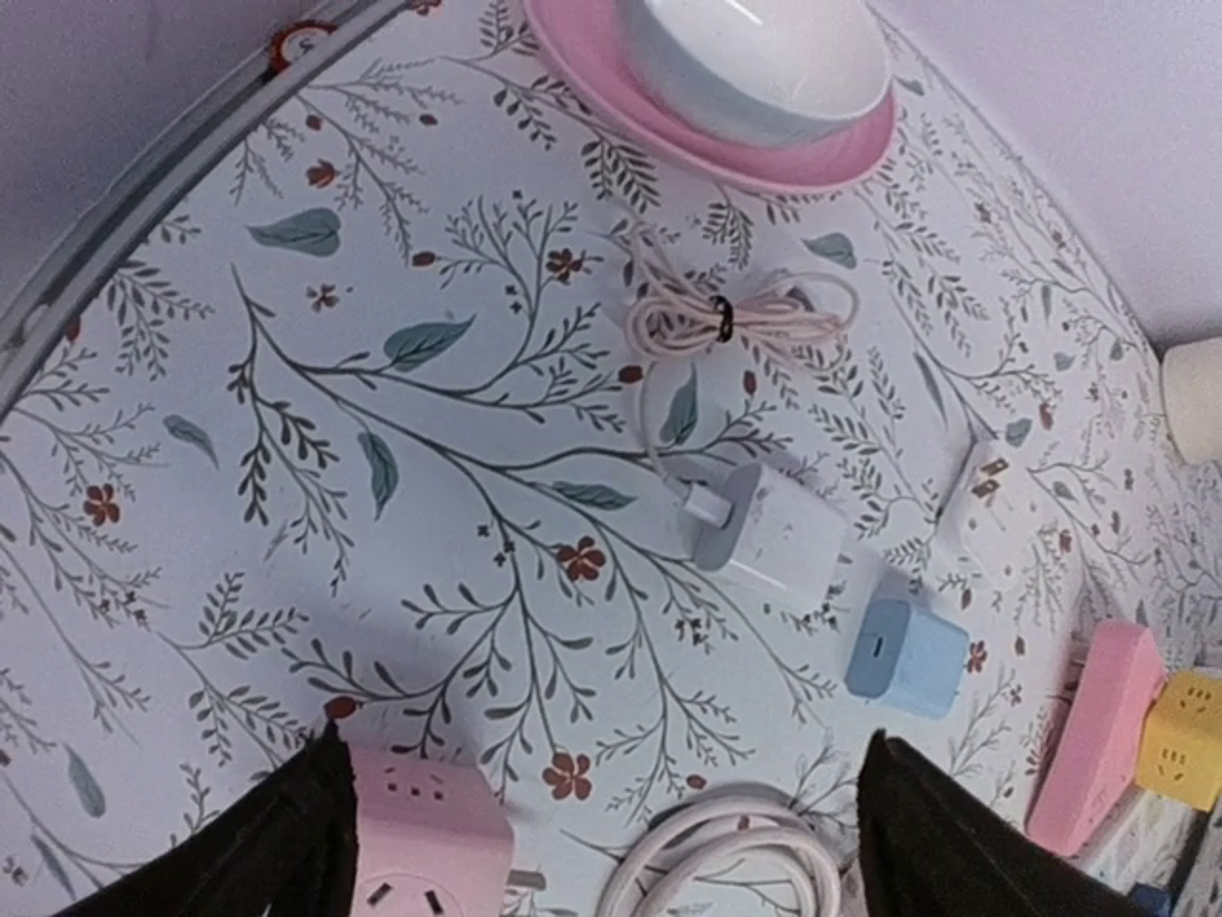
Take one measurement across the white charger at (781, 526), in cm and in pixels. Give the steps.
Real size ≈ 3.8 cm
Edge pixels: (752, 585), (801, 487)
Size in the image = sqrt((801 - 752)^2 + (585 - 487)^2) = 110 px
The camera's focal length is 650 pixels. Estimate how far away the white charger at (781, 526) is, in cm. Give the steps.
Depth = focal length * real size / size in the image = 650 * 3.8 / 110 = 22.5 cm
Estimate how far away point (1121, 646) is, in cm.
26.3
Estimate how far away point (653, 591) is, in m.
0.224
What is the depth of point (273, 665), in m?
0.179
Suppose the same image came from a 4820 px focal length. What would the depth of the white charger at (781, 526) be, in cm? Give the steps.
Depth = focal length * real size / size in the image = 4820 * 3.8 / 110 = 166.5 cm
